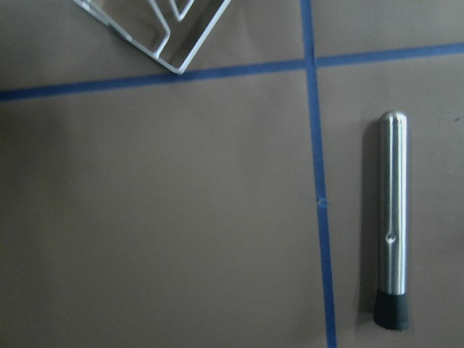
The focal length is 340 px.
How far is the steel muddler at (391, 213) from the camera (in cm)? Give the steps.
Physical size ~ 21.2 cm
Edges: (391, 112), (391, 329)
Size in the image = 329 - 112 = 217 px
Depth = focal length * physical size / size in the image = 340 * 21.2 / 217 = 33.2 cm
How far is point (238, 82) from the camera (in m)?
0.311
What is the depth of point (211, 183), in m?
0.322
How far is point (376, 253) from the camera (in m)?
0.333
